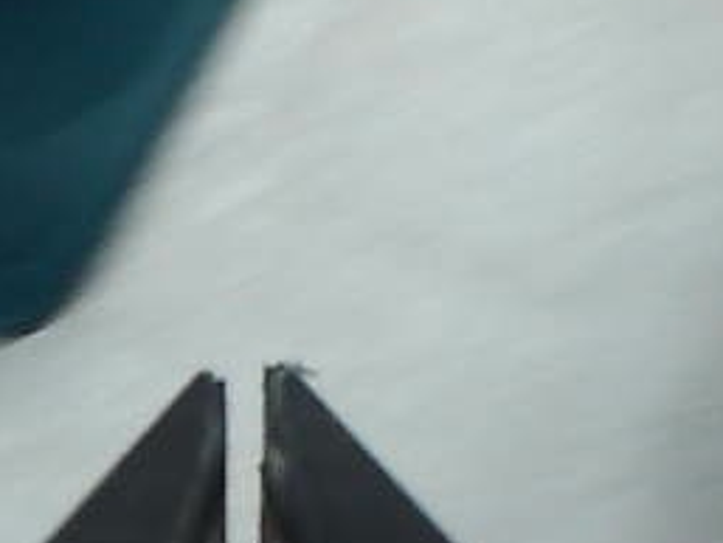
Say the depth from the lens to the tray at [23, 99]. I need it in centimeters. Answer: 31.2 cm
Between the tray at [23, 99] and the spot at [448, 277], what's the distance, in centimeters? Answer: 11.5 cm
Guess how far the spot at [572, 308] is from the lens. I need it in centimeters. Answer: 29.2 cm
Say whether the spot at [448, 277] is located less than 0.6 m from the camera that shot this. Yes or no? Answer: yes
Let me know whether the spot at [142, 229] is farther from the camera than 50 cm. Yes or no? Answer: no
